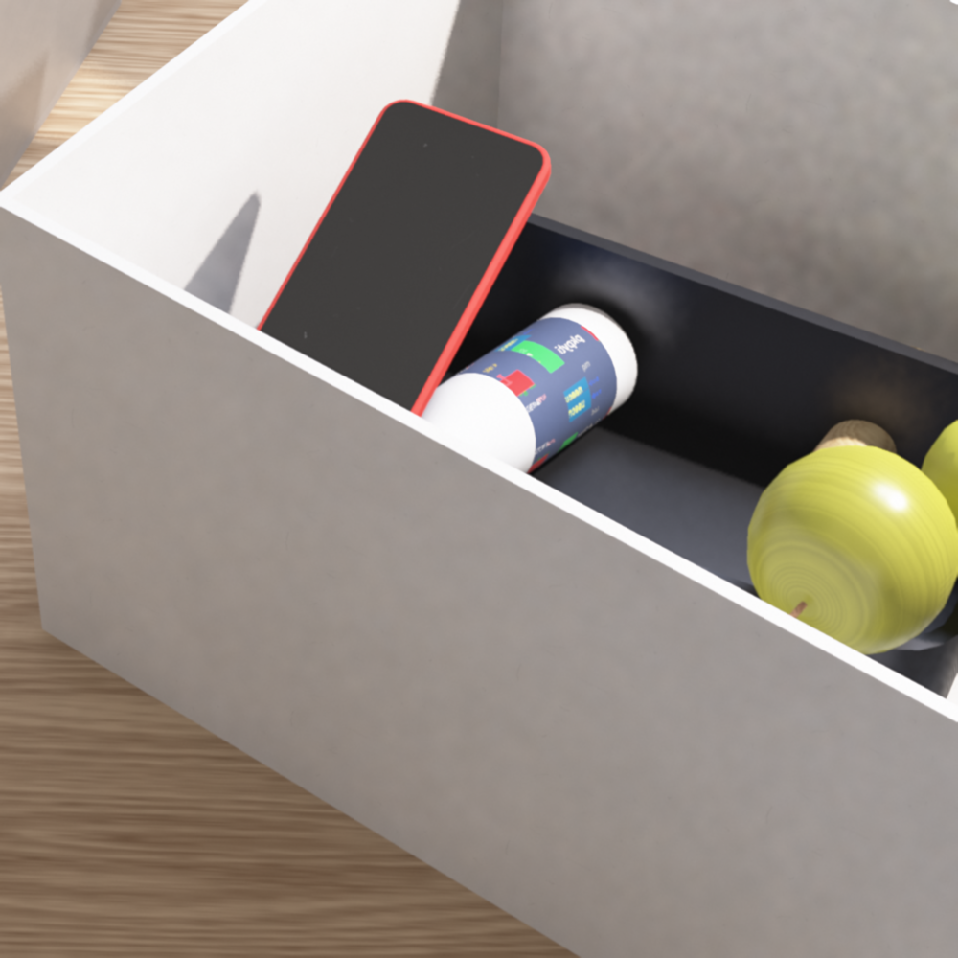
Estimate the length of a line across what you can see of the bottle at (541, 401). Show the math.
True size ≈ 4.5 cm
Edges: (501, 345), (570, 442)
Size in the image = √((570 - 501)² + (442 - 345)²) = 119 px
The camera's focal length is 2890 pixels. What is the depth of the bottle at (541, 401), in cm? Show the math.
Depth = focal length × true size / size in the image = 2890 × 4.5 / 119 = 109.3 cm
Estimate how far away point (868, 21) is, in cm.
108.7
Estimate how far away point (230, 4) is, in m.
1.401
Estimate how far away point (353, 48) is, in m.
1.112
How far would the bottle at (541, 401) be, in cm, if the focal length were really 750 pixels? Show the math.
Depth = focal length × true size / size in the image = 750 × 4.5 / 119 = 28.4 cm
